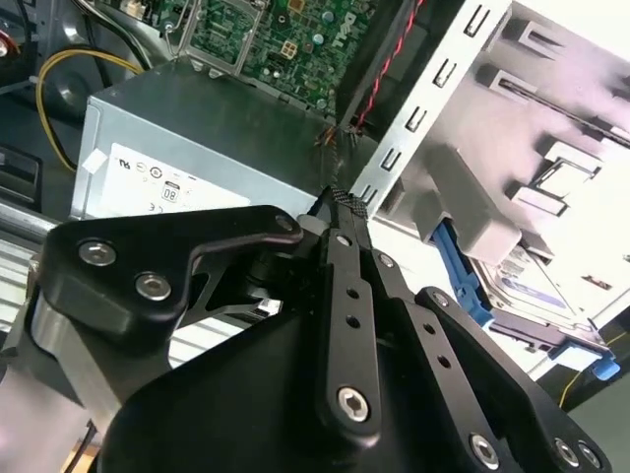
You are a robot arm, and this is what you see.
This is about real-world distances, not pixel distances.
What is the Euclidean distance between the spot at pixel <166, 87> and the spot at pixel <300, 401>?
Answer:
9.1 inches
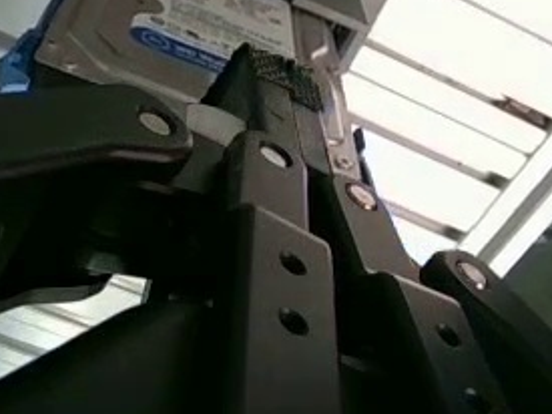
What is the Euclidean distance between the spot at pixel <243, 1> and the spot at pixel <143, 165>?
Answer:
8.4 inches
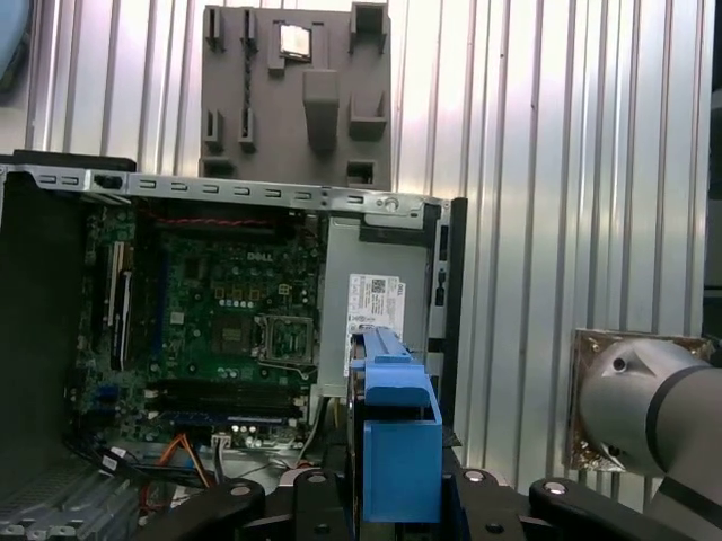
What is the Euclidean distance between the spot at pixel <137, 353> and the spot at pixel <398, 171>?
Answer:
13.0 inches
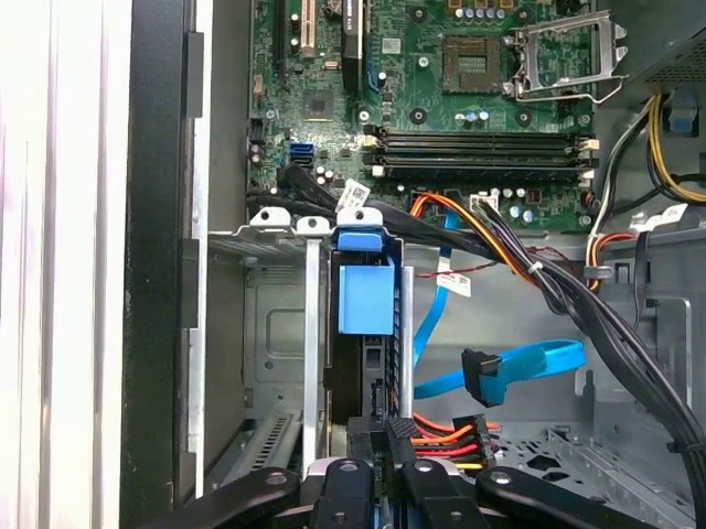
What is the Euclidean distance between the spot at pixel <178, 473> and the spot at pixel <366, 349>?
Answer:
3.1 inches
